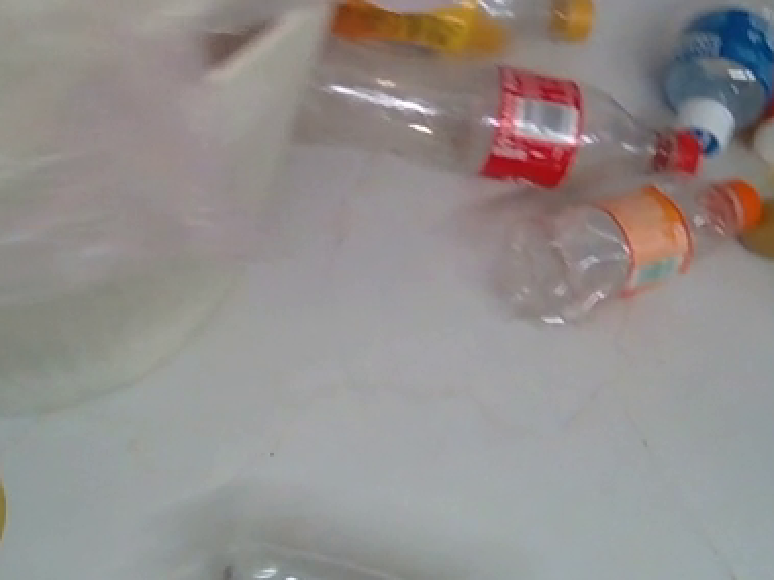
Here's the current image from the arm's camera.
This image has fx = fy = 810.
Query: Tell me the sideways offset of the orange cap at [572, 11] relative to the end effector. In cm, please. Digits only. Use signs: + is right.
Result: +11.1
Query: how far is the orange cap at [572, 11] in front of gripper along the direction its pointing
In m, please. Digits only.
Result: 0.412
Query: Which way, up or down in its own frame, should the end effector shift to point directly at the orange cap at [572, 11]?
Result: down
